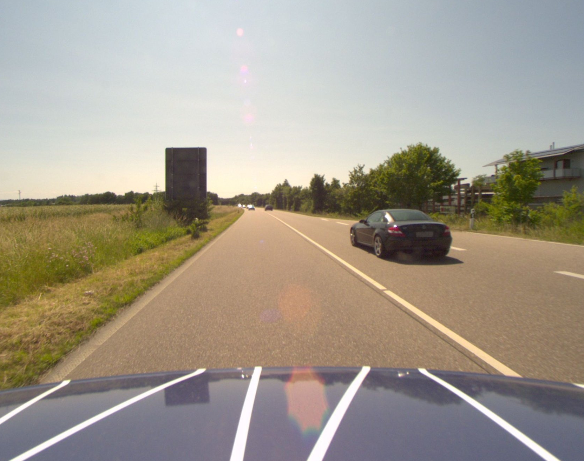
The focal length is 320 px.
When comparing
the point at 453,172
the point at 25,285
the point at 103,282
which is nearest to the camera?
the point at 25,285

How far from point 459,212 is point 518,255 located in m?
36.2

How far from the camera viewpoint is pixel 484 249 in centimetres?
594

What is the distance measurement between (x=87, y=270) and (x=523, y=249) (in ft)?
30.2

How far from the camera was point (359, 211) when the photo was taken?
38.5 meters

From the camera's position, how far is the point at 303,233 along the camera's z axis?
17.3 m

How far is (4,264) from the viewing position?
17.9 feet

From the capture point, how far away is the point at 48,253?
6452 millimetres

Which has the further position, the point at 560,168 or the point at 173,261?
the point at 560,168

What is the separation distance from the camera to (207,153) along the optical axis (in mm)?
20443

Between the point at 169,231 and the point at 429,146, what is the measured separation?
1078 inches

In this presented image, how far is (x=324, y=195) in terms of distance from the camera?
47.3 metres

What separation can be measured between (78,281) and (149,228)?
27.5 ft

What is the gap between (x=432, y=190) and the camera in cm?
2786

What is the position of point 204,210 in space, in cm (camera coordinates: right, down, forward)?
(-565, -128, 1976)

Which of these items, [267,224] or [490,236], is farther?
[267,224]

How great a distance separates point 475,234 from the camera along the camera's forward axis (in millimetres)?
6325

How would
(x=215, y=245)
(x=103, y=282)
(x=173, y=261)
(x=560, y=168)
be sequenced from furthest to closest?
1. (x=560, y=168)
2. (x=215, y=245)
3. (x=173, y=261)
4. (x=103, y=282)

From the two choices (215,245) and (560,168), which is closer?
(215,245)

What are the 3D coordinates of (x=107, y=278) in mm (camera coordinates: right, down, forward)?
(-4577, 1184, 7514)

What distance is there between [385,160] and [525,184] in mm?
18188

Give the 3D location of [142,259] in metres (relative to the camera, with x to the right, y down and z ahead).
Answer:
(-4.85, 0.93, 9.85)

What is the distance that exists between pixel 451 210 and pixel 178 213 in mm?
32065
